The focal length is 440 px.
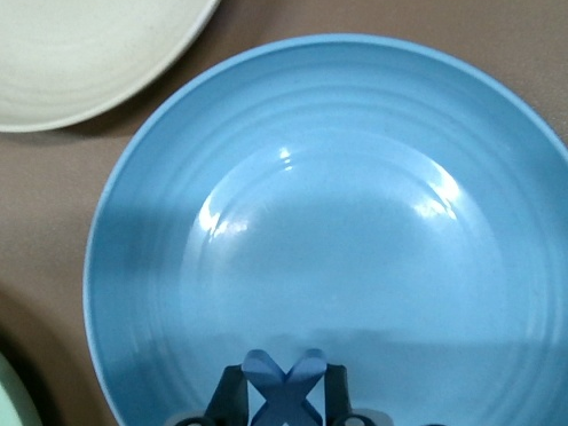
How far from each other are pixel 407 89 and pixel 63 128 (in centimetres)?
15.9

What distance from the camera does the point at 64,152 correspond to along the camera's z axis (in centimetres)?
21.7

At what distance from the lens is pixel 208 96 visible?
17.6cm

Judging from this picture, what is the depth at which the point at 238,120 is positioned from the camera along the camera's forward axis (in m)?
0.184

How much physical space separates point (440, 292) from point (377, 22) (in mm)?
114

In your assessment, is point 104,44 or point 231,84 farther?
point 104,44

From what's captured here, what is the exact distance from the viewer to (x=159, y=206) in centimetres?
19.1

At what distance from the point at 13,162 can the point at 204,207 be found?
10.3cm

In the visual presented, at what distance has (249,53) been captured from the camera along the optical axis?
16.5 centimetres

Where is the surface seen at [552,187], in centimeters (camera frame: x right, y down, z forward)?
(9.6, -0.9, 15.1)

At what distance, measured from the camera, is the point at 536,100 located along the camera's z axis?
0.169m

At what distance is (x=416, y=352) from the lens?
0.177 meters

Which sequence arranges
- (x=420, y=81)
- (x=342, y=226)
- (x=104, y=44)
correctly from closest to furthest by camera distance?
(x=420, y=81) < (x=342, y=226) < (x=104, y=44)

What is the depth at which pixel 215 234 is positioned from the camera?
0.195m

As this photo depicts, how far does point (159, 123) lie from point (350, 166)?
77mm

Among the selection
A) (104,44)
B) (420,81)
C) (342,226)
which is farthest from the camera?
(104,44)

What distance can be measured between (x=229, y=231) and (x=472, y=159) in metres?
0.104

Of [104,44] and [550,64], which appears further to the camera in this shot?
[104,44]

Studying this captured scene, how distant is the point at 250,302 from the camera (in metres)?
0.193

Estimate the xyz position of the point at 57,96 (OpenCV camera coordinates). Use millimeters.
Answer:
(-101, -52, 206)

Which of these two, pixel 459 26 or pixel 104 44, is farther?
pixel 104 44

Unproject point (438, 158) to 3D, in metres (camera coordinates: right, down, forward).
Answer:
(0.061, -0.021, 0.172)
